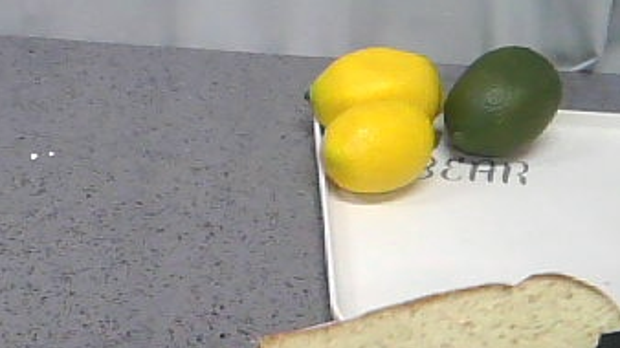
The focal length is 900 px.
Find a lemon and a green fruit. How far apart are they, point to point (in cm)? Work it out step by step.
Lemon: pixel (376, 145), depth ≈ 53.7 cm
Green fruit: pixel (503, 103), depth ≈ 57.2 cm
Gap in the image plane ≈ 9.2 cm
Depth gap = 57.2 - 53.7 = 3.5 cm
Distance = √(gap in the image plane² + depth gap²) = √(9.2² + 3.5²) = 9.8 cm
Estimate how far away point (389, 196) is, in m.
0.570
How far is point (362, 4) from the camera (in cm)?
70.2
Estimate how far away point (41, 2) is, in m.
0.708
